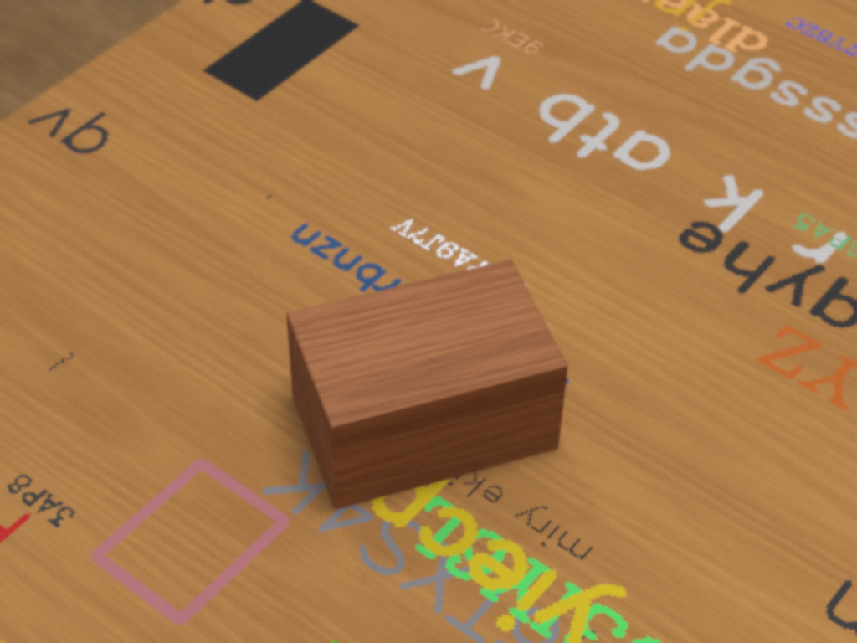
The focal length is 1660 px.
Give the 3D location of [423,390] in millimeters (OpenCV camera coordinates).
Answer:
(-1, 14, 334)

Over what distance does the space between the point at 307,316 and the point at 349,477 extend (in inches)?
1.37

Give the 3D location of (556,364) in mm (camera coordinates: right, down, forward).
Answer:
(26, 9, 339)

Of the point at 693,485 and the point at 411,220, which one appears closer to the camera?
the point at 693,485

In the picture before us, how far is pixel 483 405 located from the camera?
0.339m

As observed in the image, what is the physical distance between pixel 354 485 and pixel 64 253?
103 mm

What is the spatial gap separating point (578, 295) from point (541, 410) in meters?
0.052

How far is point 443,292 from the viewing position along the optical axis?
0.352m

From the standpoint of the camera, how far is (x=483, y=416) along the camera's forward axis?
34.2 cm

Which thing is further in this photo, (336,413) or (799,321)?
(799,321)

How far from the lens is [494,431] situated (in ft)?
1.137

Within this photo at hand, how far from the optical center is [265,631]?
328 millimetres

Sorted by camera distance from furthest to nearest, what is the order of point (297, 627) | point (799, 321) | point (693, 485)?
point (799, 321)
point (693, 485)
point (297, 627)

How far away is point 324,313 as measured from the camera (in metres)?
0.347

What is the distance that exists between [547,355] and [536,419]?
0.016 m

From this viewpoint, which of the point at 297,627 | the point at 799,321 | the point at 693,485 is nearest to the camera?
the point at 297,627

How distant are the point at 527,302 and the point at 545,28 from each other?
13.3 cm

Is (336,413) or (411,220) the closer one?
(336,413)

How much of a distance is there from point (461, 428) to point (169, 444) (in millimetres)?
65

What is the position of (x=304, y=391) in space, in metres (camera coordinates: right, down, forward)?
(-0.026, 0.015, 0.350)

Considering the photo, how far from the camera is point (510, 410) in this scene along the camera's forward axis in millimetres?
343

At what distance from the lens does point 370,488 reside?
0.346 m

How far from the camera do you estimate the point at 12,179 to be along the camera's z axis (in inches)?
16.32
